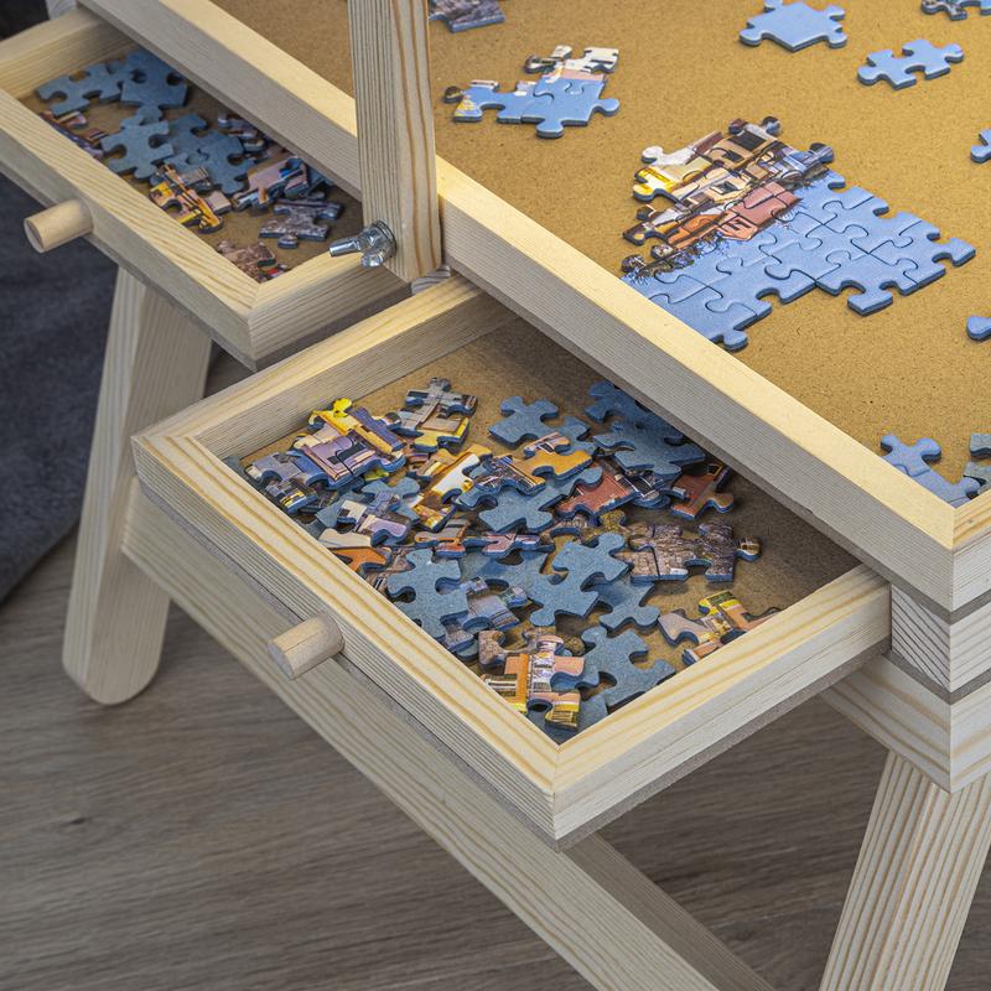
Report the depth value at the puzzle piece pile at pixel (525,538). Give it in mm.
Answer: 787
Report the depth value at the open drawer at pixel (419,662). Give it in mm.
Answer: 726
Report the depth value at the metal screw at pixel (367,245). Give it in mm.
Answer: 835
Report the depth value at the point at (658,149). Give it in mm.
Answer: 847
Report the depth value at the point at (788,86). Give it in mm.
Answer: 871
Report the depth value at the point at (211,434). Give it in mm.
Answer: 810
